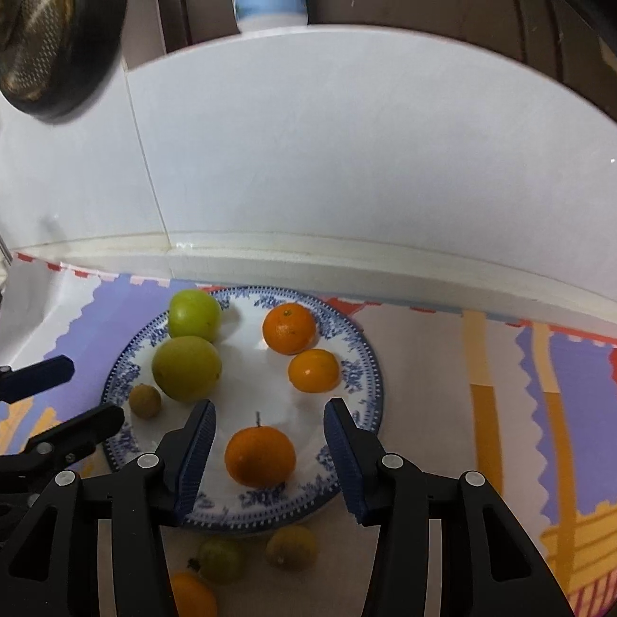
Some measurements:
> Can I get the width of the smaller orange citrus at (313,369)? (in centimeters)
Something like 3.8 cm.
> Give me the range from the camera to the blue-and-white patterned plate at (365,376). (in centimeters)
The blue-and-white patterned plate at (365,376) sits about 20.2 cm away.
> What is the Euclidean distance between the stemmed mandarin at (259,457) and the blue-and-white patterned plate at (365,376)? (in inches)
I get 3.9 in.
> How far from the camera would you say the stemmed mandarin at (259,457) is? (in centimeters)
Roughly 14.5 cm from the viewpoint.
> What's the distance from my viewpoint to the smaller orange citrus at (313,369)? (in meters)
It's roughly 0.195 m from the lens.
